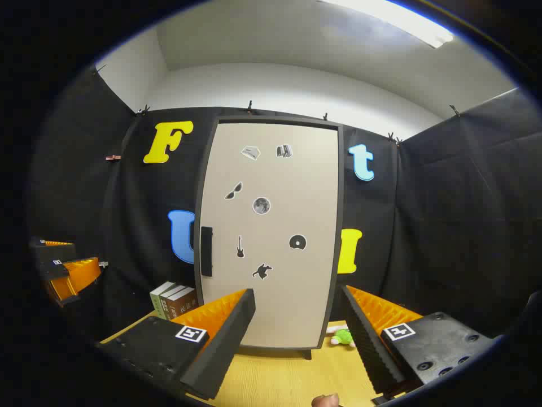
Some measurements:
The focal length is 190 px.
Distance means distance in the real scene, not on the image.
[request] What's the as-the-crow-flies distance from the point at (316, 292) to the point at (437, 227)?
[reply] Around 67 centimeters.
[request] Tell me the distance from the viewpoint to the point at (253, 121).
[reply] Around 50 centimeters.
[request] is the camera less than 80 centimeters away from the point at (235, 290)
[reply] Yes.
